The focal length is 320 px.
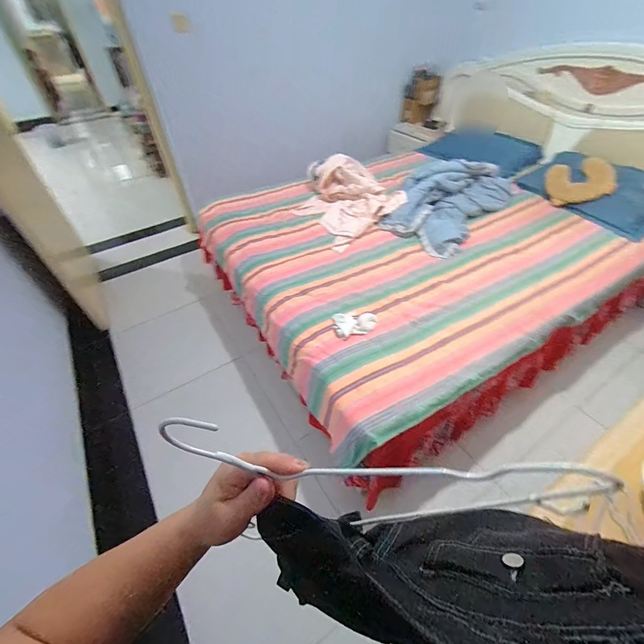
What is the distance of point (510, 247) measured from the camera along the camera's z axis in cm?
163.3

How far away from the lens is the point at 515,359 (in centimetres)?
121.1

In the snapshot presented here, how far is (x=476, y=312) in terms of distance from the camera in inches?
50.64

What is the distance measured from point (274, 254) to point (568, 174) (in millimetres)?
1820

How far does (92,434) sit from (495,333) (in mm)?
1709

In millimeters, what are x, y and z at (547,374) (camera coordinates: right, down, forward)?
(1267, 295, 1829)

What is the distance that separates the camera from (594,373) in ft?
5.754

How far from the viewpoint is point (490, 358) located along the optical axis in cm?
115.5

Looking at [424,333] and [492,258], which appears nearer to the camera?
[424,333]

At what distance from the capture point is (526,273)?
146.8 centimetres

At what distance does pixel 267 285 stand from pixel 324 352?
47.7 centimetres

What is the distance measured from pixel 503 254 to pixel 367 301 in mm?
767

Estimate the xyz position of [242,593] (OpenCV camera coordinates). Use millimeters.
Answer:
(-219, 749, 896)

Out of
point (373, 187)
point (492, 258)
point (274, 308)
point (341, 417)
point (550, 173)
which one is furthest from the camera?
point (550, 173)

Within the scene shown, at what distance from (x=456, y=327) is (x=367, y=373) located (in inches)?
15.86

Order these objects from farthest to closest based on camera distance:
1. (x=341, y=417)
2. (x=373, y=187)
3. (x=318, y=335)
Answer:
(x=373, y=187) > (x=318, y=335) > (x=341, y=417)

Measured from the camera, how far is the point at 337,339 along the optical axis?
118.5 cm

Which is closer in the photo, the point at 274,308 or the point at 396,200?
the point at 274,308

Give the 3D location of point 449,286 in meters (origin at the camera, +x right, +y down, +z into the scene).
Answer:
(0.562, -0.156, 1.431)

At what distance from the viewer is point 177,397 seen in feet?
5.306

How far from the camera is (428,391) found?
1.068m

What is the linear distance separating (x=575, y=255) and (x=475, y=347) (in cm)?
87.4

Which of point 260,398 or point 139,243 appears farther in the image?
point 139,243
